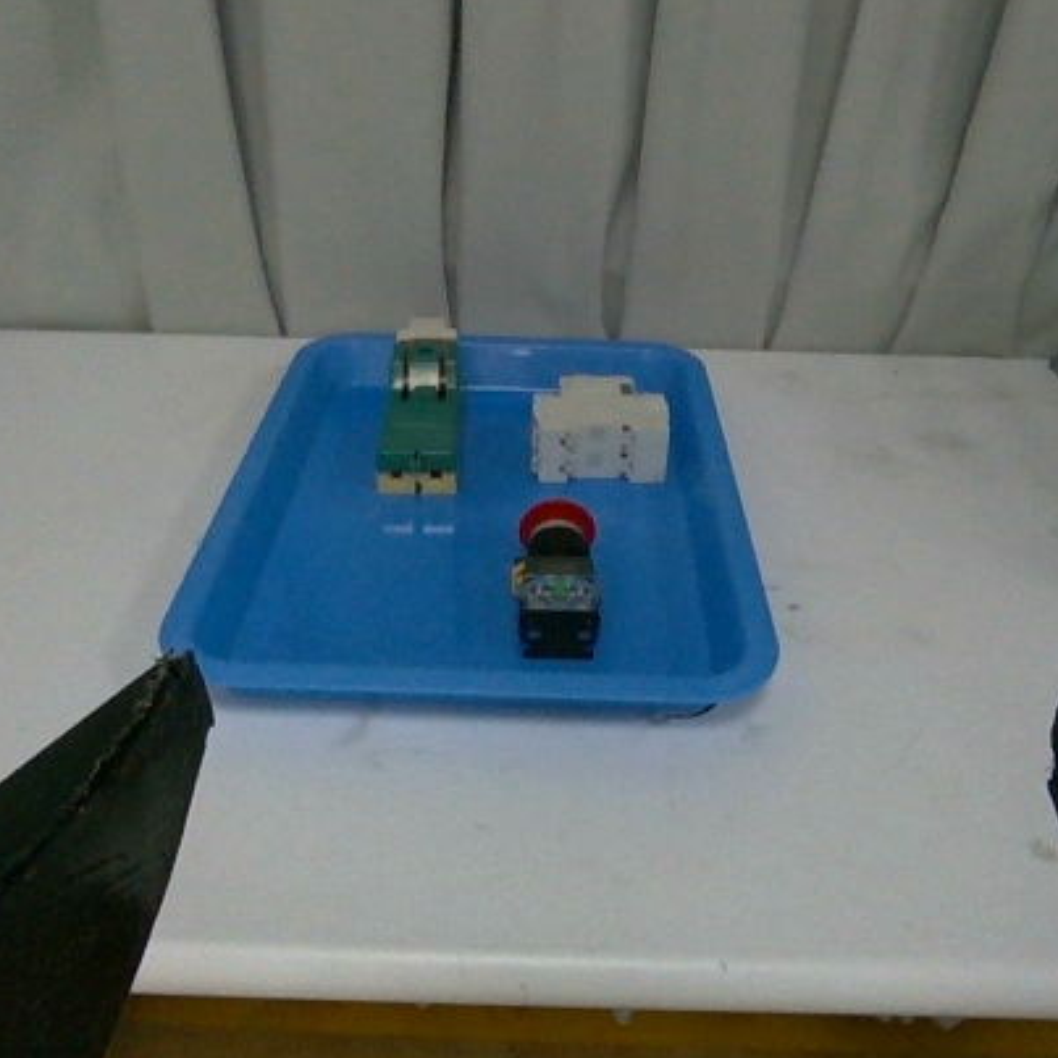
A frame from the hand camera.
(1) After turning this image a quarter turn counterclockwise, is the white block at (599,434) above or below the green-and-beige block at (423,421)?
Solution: above
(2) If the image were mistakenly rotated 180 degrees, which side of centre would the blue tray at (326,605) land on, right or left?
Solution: right
